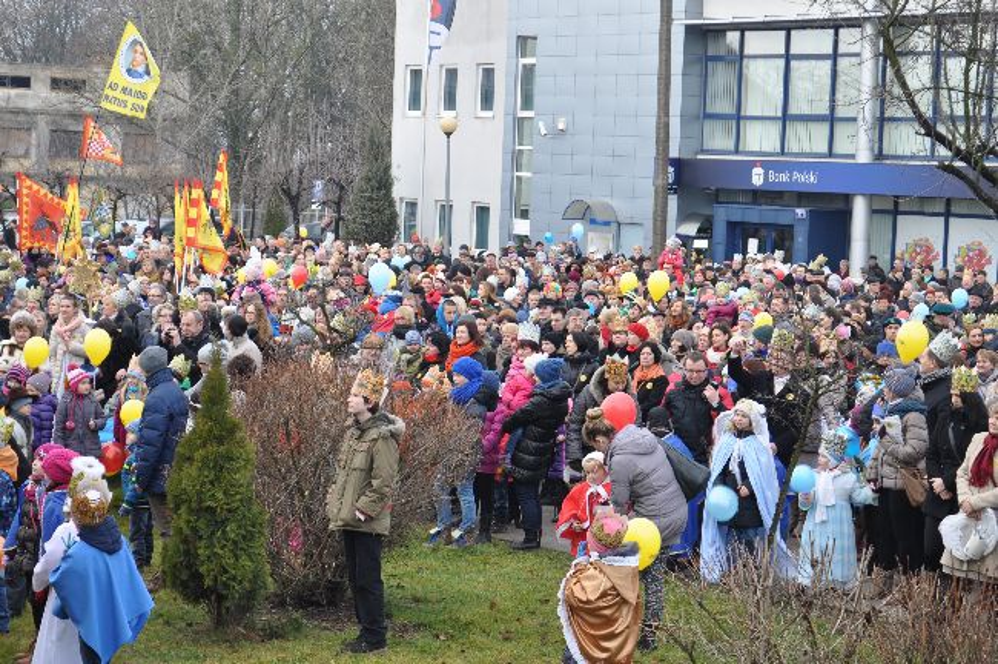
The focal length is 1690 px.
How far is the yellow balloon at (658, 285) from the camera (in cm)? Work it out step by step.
Edge pixels: (658, 269), (658, 301)
True size ≈ 40.4 cm
Size in the image = 301 - 269 = 32 px
Distance from the camera = focal length · true size / size in the image = 1690 · 40.4 / 32 = 2133.6 cm
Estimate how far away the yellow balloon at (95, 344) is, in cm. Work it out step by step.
Edge pixels: (97, 327), (97, 366)
True size ≈ 37.9 cm
Size in the image = 366 - 327 = 39 px
Distance from the camera = focal length · true size / size in the image = 1690 · 37.9 / 39 = 1642.3 cm
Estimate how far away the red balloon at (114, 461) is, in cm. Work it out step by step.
Edge pixels: (113, 442), (113, 476)
True size ≈ 29.7 cm
Size in the image = 476 - 442 = 34 px
Distance from the camera = focal length · true size / size in the image = 1690 · 29.7 / 34 = 1476.3 cm
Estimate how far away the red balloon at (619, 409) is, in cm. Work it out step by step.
Edge pixels: (617, 391), (617, 431)
True size ≈ 28.0 cm
Size in the image = 431 - 391 = 40 px
Distance from the camera = focal length · true size / size in the image = 1690 · 28.0 / 40 = 1183.0 cm
